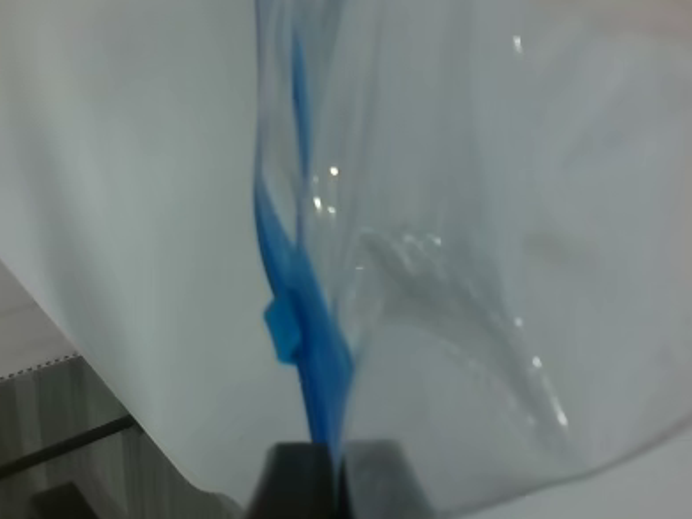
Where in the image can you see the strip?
(299, 277)

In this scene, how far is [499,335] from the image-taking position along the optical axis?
0.307 meters

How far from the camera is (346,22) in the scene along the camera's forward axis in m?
0.327

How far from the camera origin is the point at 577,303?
0.922 ft

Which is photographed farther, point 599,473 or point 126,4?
point 126,4

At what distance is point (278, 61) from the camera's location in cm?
36.3

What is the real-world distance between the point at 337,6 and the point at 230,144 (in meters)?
0.095

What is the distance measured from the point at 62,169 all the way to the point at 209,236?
0.163 metres

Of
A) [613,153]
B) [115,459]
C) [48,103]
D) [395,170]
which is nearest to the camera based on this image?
[613,153]

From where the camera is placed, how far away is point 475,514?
335 mm

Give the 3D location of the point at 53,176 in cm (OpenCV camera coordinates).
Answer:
(-16.1, -4.6, 58.2)

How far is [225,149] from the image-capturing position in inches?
16.26

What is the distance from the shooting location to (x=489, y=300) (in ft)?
1.010

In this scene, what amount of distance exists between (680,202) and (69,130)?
0.372 meters

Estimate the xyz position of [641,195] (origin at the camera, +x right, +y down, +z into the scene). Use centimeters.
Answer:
(7.0, -1.5, 25.6)

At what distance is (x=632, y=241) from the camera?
0.262m

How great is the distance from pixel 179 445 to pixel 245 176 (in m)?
0.179

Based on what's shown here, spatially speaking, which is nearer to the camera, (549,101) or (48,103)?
(549,101)
